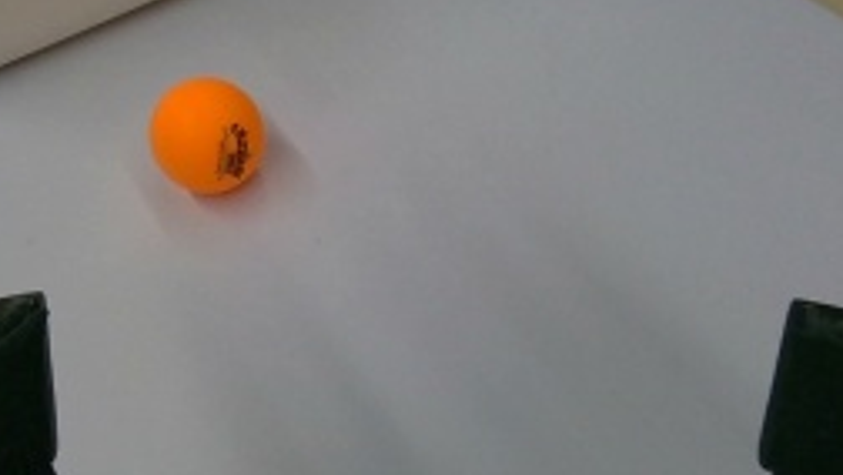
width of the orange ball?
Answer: 0.037 m, roughly.
